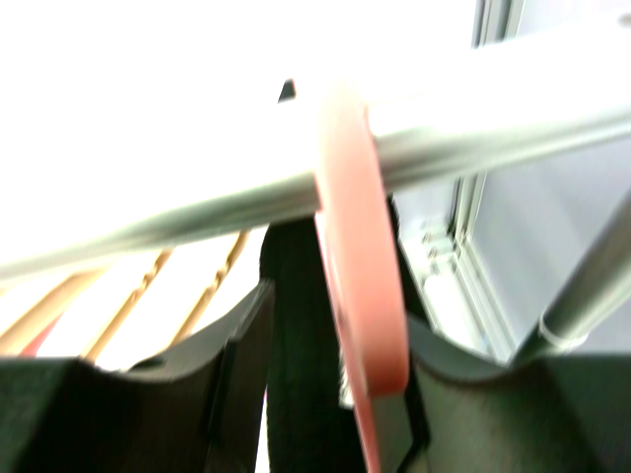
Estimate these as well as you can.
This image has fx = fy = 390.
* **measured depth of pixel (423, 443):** 7.0 cm
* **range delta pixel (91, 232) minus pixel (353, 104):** 2.1 cm
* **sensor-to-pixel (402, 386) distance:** 7.8 cm
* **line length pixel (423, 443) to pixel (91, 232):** 8.1 cm
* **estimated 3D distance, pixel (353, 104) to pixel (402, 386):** 5.5 cm
